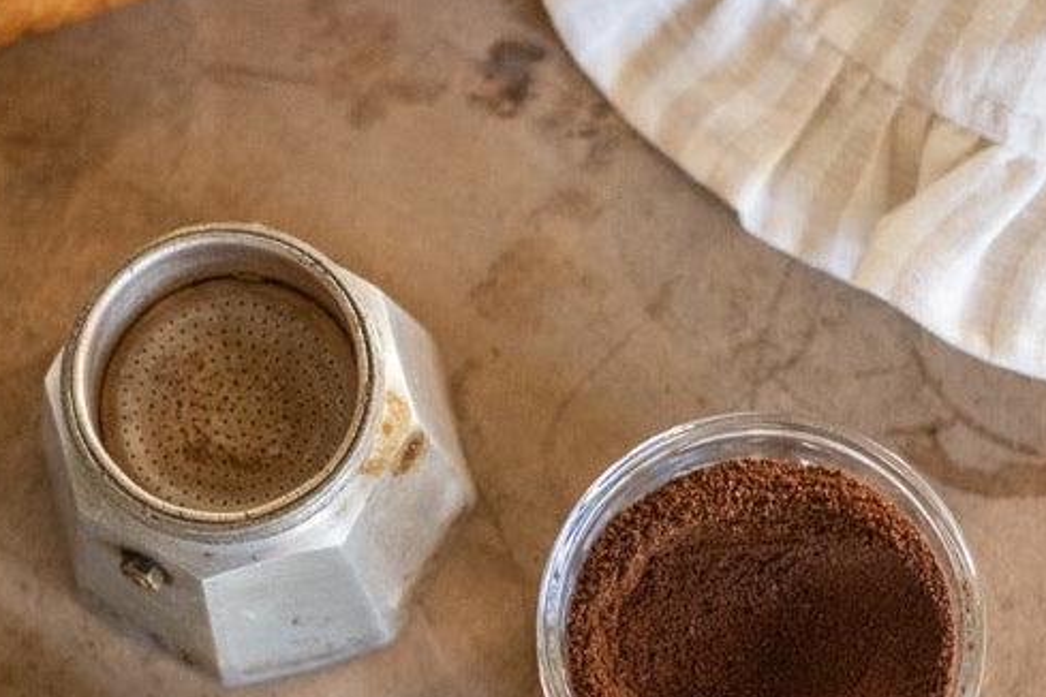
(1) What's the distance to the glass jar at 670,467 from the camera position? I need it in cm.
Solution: 80.1 centimeters, roughly.
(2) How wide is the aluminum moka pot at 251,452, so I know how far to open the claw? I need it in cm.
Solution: 9.3 centimeters or so.
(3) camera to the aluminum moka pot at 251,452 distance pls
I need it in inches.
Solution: Roughly 31.3 inches from the viewpoint.
